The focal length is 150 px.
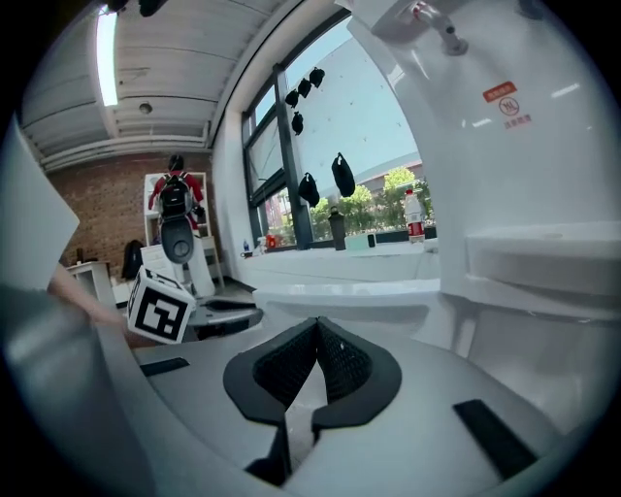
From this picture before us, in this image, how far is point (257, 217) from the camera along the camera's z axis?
70.06 inches

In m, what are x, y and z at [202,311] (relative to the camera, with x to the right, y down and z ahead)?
(-0.163, 0.089, 0.166)

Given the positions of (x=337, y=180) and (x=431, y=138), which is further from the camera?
(x=337, y=180)

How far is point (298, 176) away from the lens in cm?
110.0

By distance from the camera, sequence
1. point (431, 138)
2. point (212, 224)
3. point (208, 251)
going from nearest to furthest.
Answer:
point (431, 138) → point (208, 251) → point (212, 224)

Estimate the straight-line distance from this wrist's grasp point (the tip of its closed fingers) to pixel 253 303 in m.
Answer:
0.191

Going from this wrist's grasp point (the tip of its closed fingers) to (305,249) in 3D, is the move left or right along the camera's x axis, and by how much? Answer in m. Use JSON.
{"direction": "left", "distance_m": 0.090}

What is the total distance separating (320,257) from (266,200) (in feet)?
4.062

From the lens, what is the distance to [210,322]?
0.150 metres

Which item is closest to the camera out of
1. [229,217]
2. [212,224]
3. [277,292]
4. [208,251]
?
[277,292]

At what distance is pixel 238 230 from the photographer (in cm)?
165.7

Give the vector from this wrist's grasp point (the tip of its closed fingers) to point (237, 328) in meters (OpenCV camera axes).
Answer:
(-0.110, 0.063, 0.075)

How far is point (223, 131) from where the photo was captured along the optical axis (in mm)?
1564

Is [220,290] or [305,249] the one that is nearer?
[305,249]

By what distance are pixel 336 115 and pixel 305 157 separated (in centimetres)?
38.9

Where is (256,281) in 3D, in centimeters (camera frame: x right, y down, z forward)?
(-55.1, 29.6, 124.8)

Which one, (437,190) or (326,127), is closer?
(437,190)

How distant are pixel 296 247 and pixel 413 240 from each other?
890 mm

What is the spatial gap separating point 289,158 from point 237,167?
41.68 inches

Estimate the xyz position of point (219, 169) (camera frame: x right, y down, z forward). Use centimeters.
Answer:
(-144.9, -116.2, 178.2)

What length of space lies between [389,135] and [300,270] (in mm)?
859

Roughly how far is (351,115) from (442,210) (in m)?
1.005

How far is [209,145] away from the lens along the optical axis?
2063 mm

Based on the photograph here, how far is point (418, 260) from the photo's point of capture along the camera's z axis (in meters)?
0.366

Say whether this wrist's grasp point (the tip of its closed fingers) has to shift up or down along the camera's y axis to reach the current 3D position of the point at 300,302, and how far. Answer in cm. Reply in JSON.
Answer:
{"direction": "down", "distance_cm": 2.7}

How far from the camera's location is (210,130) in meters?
1.828

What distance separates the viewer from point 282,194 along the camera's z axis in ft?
4.335
